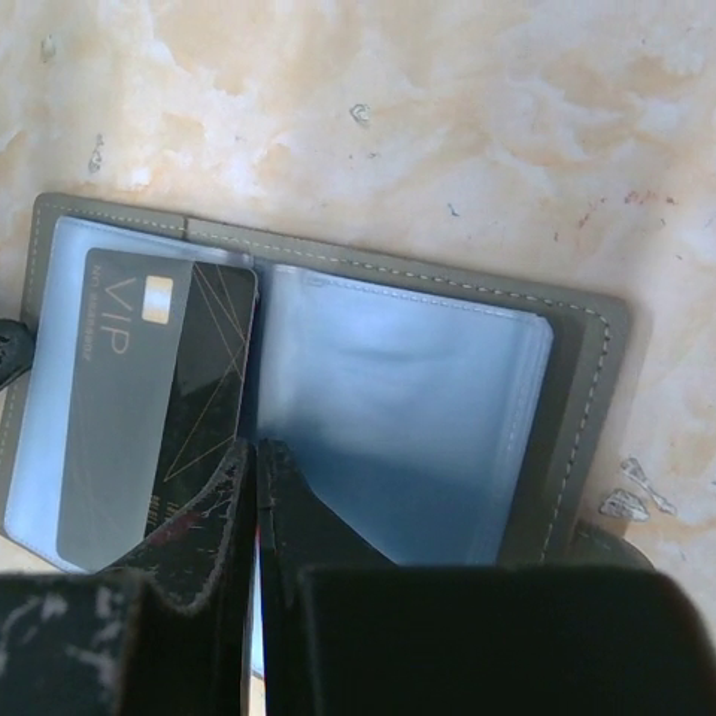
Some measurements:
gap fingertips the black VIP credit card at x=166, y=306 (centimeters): 4.3
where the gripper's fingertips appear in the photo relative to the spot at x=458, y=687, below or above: above
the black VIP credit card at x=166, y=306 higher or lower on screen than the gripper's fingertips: higher
